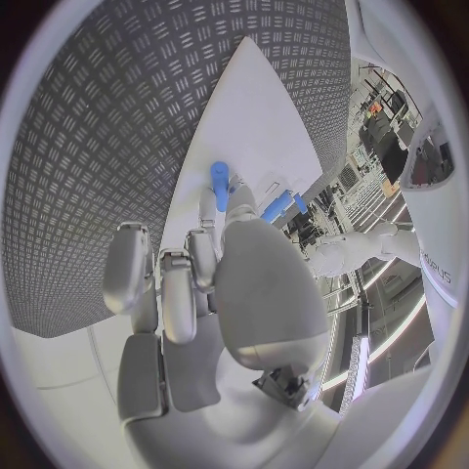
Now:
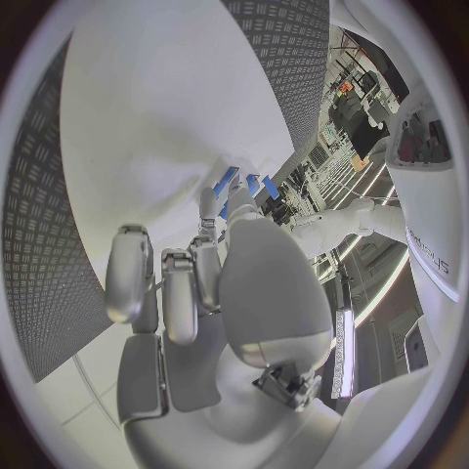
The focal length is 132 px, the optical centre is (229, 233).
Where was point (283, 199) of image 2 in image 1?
[310, 219]
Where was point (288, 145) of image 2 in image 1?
[316, 164]
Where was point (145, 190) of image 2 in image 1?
[211, 185]
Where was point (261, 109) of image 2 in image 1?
[295, 138]
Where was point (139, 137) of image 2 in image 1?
[218, 148]
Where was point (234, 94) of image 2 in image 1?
[278, 128]
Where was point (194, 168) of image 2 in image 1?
[245, 176]
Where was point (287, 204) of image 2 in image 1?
[314, 225]
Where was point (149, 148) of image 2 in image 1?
[222, 156]
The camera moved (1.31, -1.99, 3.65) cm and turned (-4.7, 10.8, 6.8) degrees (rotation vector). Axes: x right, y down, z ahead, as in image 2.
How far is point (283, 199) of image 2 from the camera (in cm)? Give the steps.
Same point in image 1: (310, 219)
Lens distortion: too large to triangulate
Depth ≈ 166.2 cm
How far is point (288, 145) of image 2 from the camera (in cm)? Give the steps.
Same point in image 1: (316, 164)
Lens distortion: too large to triangulate
Depth ≈ 23.2 cm
